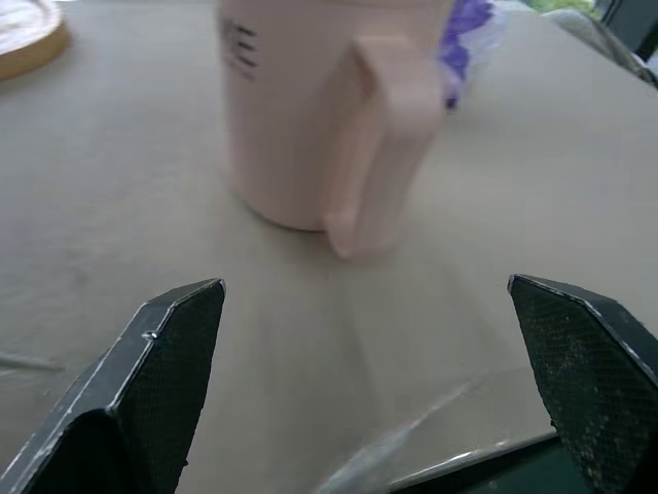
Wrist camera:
Camera-to-point at x=198, y=236 range (centimeters)? No need to be exact.
The point at x=198, y=236 sits about 17 cm away.
For the point at x=354, y=479 and the point at x=108, y=354, whose distance to the camera is larger?
Looks like the point at x=354, y=479.
Would the point at x=558, y=362 be more than 10 cm from the camera in this shot? (yes/no)
No.
Between the point at x=558, y=362 and the point at x=108, y=354, how far is it (centimeters)? No need to be exact.
Close to 8 cm.
Find the distance between the point at x=202, y=325 and the camera. I need it in centimeters. No need to be exact.
Depth: 8 cm.
How far into the scene is the point at x=555, y=368, counting from the camera (centimeters)? No need to be exact.
8 cm, roughly.
The point at x=379, y=275 — depth (centimeters)? No need to be exact.
About 17 cm.
Please compute the straight-line distance between the point at x=379, y=275 and the point at x=354, y=479. I need it in centimeters. No need to be exact.
I'd say 8 cm.
